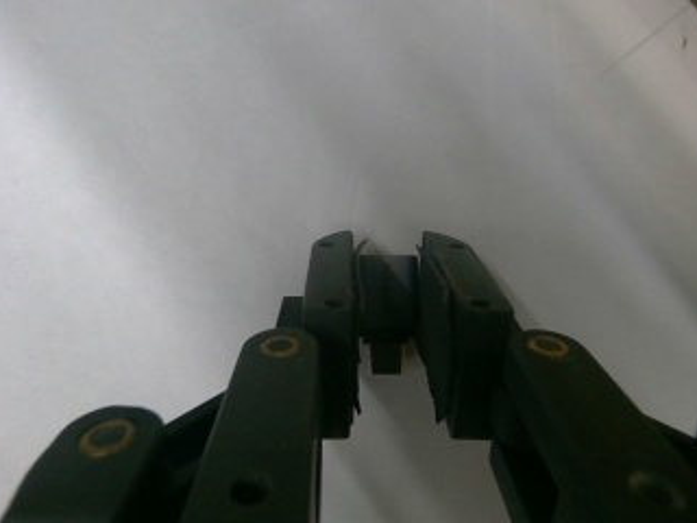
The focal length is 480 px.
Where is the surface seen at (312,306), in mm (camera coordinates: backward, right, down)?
(-76, -6, 7)

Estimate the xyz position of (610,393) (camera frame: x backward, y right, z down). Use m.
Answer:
(-0.061, 0.034, 0.017)

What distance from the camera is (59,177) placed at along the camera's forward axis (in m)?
0.115

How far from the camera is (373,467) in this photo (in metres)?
0.107

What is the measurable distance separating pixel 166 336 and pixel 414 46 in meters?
0.094

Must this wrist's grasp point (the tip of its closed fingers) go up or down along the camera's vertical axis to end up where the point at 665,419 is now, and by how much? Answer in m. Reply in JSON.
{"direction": "down", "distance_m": 0.030}

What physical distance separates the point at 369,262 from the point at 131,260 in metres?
0.058

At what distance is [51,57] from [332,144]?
0.075 metres

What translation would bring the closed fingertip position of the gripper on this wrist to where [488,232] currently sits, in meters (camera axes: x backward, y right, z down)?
(-0.002, 0.025, -0.014)

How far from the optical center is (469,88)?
11.9 centimetres

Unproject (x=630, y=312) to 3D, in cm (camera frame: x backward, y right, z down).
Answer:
(-11.2, 6.7, 1.2)

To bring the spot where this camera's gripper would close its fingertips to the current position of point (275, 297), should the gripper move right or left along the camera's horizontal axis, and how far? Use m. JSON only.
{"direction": "left", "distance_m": 0.026}

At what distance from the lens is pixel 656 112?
118mm

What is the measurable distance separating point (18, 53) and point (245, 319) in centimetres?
9.0

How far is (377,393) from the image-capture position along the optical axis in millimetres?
106

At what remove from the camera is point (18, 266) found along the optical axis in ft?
0.369

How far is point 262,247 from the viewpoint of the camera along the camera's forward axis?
114 millimetres

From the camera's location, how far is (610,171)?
11.6 centimetres

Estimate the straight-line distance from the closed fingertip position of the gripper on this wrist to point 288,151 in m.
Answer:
0.041

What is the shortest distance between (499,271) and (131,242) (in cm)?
8.8

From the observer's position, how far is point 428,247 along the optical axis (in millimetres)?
94

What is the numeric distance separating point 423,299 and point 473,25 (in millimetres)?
77
